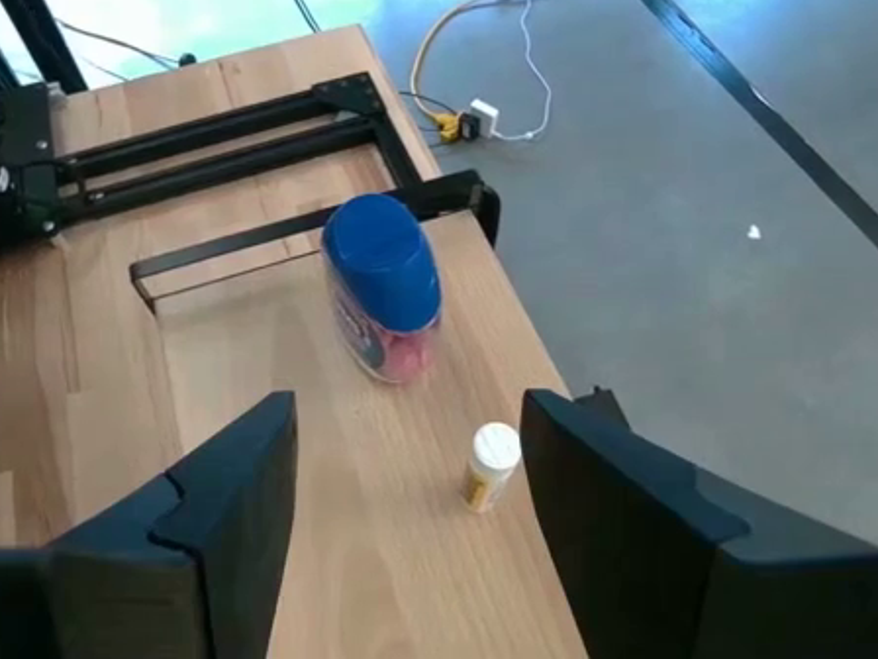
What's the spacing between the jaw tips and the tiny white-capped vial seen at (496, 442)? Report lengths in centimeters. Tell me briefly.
I estimate 13.7 cm.

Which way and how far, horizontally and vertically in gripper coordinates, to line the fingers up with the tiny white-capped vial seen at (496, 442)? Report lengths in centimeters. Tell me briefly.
It's 4.0 cm right and 7.5 cm down.

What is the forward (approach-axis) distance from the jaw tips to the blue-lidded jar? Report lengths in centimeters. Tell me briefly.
Something like 16.1 cm.

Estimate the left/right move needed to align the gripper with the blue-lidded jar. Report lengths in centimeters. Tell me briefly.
Around 0.4 cm left.

